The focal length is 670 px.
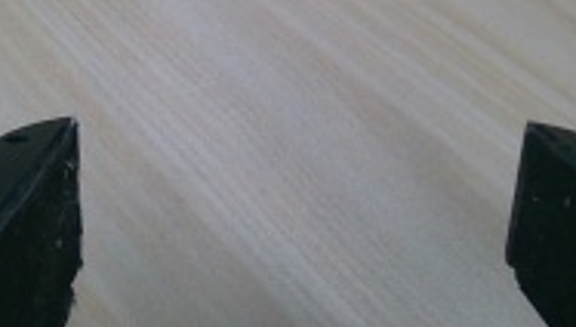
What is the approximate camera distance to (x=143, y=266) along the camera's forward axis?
14.3cm

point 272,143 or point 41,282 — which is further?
point 272,143

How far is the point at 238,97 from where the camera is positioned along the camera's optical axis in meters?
0.16

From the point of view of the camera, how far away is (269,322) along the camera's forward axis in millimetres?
142

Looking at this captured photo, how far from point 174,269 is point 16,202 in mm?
75

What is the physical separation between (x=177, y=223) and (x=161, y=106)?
0.098ft

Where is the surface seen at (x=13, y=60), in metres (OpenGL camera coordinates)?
(-0.068, 0.026, -0.160)

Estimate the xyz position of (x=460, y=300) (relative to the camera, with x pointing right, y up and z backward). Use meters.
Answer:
(0.036, -0.029, -0.150)

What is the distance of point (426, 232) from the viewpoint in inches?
6.10

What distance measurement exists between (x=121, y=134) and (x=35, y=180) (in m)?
0.08

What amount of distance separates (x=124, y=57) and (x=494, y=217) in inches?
3.79

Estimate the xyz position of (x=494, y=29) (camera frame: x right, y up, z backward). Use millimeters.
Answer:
(54, 36, -181)

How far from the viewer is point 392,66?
17.2 cm

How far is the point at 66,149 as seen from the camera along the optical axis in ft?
0.29

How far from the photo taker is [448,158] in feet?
0.54

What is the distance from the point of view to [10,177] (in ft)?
0.25

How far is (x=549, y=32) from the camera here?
18.3 centimetres

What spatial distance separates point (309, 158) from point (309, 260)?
0.080 ft

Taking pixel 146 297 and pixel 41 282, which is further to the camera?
pixel 146 297

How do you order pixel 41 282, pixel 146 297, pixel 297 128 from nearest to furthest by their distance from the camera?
pixel 41 282
pixel 146 297
pixel 297 128

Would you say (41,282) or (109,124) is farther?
(109,124)

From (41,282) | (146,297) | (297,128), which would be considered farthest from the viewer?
(297,128)

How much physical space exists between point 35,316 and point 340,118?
100 mm
